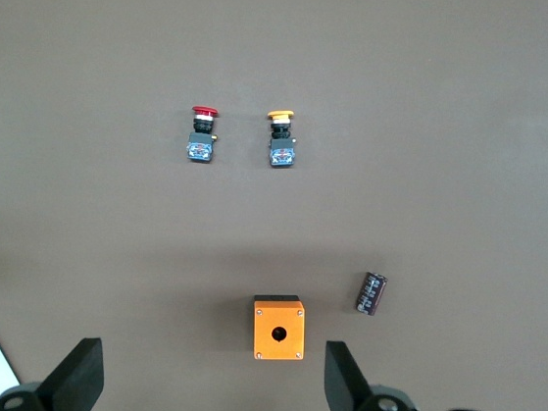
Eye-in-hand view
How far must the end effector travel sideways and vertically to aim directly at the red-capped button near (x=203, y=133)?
4.3 cm to the left, 12.8 cm up
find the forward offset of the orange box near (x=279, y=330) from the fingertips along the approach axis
about 38.6 cm
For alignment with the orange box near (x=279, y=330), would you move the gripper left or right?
right
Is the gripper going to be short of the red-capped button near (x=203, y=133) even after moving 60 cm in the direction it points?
no
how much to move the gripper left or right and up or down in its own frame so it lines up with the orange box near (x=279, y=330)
7.0 cm to the right, 16.2 cm down
